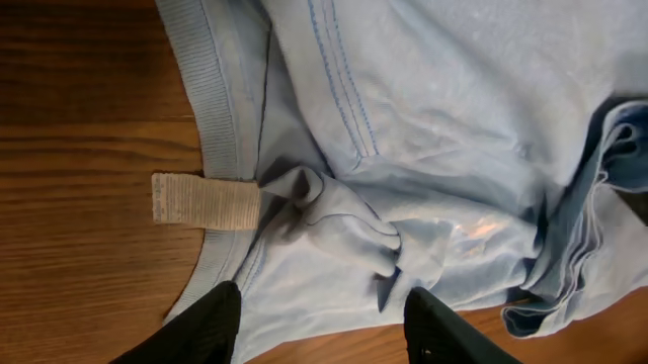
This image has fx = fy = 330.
Prompt: If y coordinates were measured upward from the bottom edge of the photo, which of the neck label at 203,200 or the collar at 219,101 would have the larger y?
Response: the collar

Prompt: To get rid of the collar at 219,101 with a single half-width crop, which side should I cut away, left or right?
Response: left

Prompt: If this photo were printed mirror-reversed across a two-page spread, which page would the collar at 219,101 be on, left or right?
Response: right

